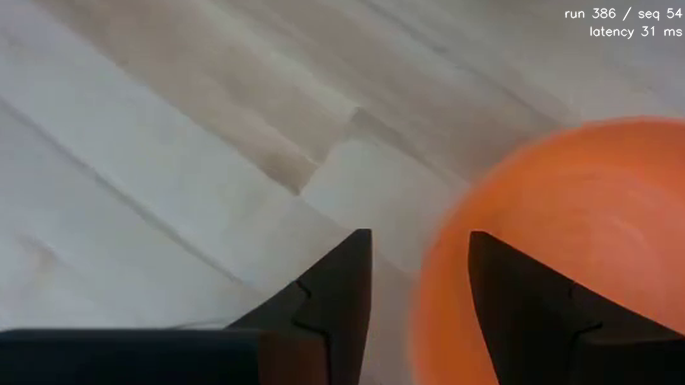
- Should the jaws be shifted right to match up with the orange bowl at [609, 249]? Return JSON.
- {"value": true}
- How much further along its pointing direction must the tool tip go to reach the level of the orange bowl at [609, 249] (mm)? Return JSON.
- {"value_mm": 25}
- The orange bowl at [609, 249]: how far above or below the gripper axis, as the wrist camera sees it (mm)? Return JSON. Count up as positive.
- {"up_mm": -16}
